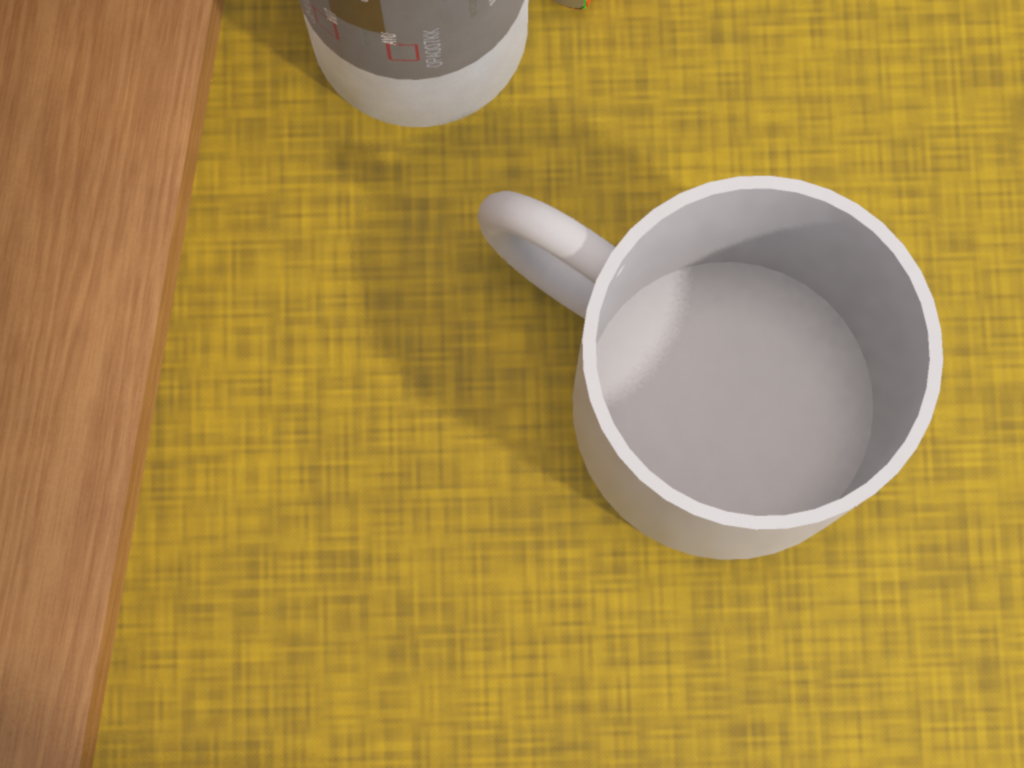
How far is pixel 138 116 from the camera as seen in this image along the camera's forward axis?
0.530 m

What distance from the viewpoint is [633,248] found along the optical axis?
0.465 metres

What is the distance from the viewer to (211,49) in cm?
54.3

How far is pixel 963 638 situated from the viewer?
0.522 metres

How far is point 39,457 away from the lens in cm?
51.4

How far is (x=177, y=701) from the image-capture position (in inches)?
20.45

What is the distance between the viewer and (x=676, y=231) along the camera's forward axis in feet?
1.599

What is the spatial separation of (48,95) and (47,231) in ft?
0.122

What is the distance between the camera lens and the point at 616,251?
46.2 cm

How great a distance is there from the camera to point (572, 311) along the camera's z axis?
0.538m

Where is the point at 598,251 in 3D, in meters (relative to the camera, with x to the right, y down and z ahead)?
(0.020, -0.031, 0.471)

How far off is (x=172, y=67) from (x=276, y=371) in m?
0.085

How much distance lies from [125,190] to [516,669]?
0.531ft

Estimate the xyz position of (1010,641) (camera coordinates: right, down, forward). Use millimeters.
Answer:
(130, 67, 522)

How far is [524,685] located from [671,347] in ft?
0.318

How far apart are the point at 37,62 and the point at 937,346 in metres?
0.248

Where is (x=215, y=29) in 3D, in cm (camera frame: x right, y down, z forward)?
(-8.1, -9.6, 54.5)

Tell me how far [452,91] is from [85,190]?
100 mm
